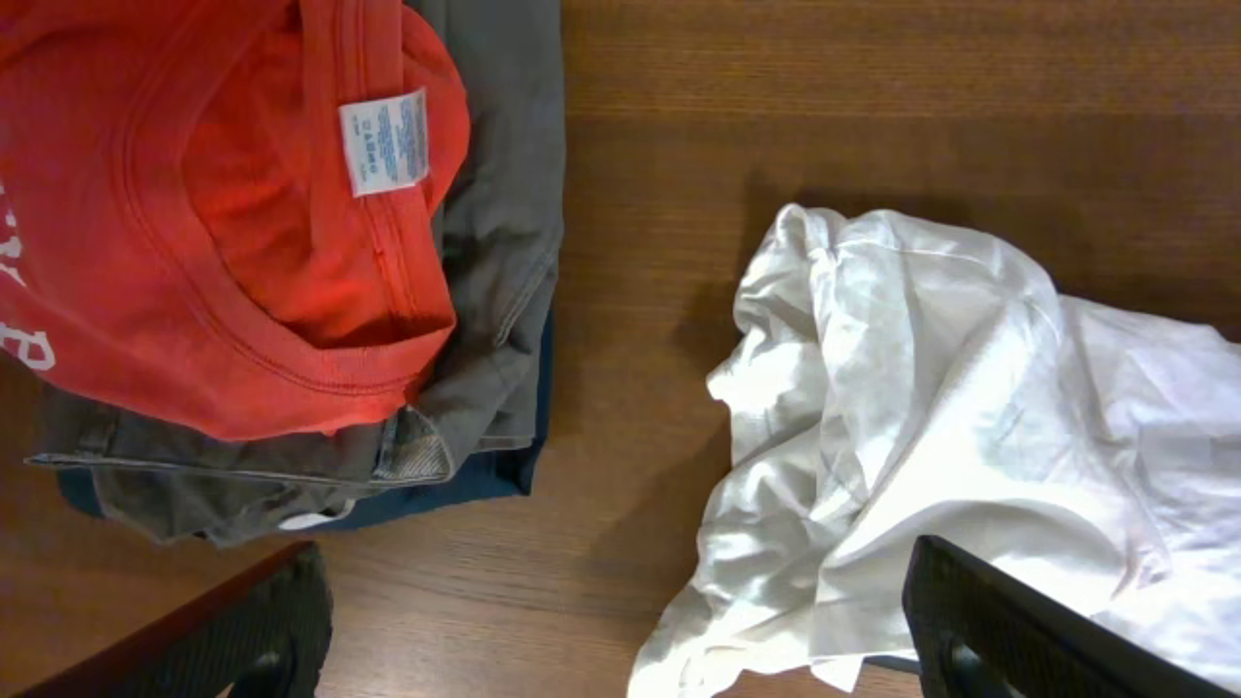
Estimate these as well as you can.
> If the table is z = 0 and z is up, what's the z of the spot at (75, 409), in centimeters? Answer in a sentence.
Its height is 8.5 centimeters.
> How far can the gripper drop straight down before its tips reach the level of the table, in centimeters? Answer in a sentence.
The drop is 23.3 centimeters.
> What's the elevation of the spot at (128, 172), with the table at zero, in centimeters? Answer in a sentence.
It's 11.1 centimeters up.
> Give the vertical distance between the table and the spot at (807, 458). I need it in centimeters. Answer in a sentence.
It's 2.5 centimeters up.
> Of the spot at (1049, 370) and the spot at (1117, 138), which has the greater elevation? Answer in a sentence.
It's the spot at (1049, 370).
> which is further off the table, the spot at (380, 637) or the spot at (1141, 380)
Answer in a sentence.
The spot at (1141, 380) is higher.
